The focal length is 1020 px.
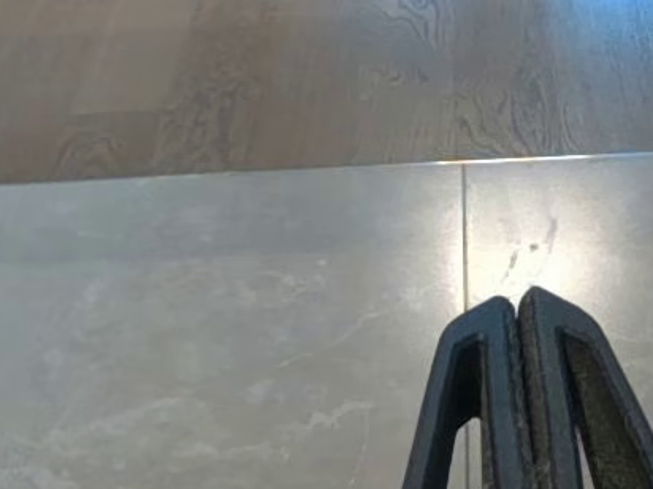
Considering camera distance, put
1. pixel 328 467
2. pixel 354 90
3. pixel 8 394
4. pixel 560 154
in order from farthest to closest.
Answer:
pixel 354 90
pixel 560 154
pixel 8 394
pixel 328 467

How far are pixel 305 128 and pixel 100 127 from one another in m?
0.247

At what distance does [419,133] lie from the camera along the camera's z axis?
3.831 feet

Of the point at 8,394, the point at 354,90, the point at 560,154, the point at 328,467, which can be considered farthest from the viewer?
the point at 354,90

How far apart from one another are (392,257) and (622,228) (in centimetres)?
23.4

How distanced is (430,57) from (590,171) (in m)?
0.291

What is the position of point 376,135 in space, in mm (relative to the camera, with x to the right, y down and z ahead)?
(61, -121, 1173)

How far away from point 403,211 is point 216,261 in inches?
7.85

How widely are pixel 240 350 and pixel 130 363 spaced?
0.342ft

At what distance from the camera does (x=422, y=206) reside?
1.074m

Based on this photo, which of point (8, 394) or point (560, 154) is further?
point (560, 154)

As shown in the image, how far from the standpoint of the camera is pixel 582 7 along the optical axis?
1.315 m

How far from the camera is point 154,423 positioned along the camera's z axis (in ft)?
3.001

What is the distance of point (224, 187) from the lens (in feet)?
3.748

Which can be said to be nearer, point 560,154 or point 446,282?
point 446,282

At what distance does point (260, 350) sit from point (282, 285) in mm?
85

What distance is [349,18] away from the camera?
4.470 feet

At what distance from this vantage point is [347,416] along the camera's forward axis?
0.886 m

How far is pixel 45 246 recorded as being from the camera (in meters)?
1.111

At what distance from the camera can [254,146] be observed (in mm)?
1188

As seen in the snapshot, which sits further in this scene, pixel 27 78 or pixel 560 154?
pixel 27 78

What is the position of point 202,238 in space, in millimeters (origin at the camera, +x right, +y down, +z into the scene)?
(-126, -4, 1087)

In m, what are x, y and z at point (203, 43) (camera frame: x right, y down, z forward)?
(-0.151, -0.253, 1.361)
